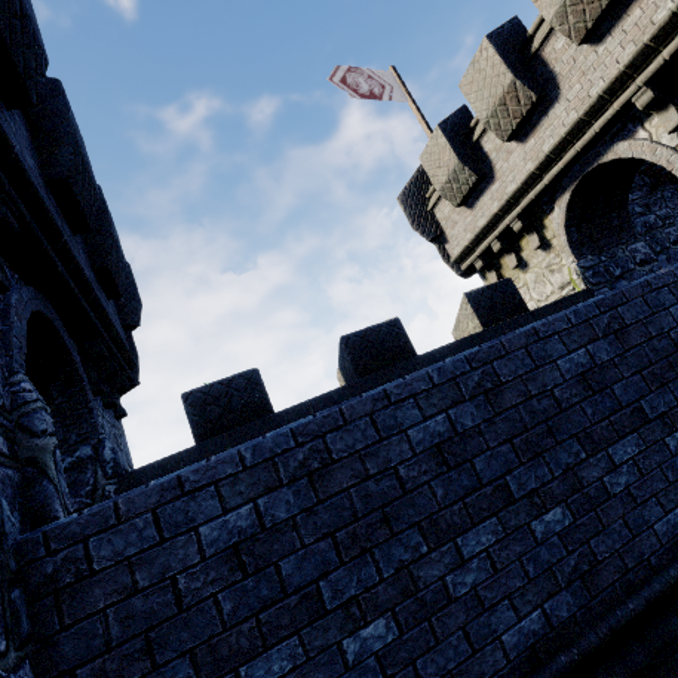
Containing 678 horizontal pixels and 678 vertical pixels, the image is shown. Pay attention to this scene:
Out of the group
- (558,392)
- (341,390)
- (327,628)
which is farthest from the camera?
(341,390)

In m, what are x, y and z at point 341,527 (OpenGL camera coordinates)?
(0.04, -1.50, -4.05)

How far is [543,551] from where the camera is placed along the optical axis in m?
4.33

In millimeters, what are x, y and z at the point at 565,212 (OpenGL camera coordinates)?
(5033, 2814, -10049)

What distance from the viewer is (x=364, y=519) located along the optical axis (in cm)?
410

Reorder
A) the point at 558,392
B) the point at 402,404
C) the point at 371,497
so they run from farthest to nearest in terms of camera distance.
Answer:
the point at 558,392 → the point at 402,404 → the point at 371,497

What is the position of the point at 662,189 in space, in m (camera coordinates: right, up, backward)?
(10.22, 4.75, -14.13)

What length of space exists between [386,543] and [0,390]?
11.2 feet

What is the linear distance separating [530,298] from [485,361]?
321 inches

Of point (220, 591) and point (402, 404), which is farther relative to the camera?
point (402, 404)

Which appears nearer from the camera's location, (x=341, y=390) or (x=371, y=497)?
(x=371, y=497)

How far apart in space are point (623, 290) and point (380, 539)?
13.3 feet

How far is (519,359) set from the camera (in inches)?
194

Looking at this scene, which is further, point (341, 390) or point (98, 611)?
point (341, 390)

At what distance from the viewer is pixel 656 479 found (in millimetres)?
4792

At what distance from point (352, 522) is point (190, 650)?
54.9 inches

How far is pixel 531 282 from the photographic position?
11.8 m

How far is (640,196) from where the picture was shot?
45.3ft

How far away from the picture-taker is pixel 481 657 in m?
3.96

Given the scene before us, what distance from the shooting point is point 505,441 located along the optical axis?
4.59 metres

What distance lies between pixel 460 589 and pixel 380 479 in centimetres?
105

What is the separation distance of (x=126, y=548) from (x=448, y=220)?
1177 cm

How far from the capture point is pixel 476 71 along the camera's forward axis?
966 centimetres
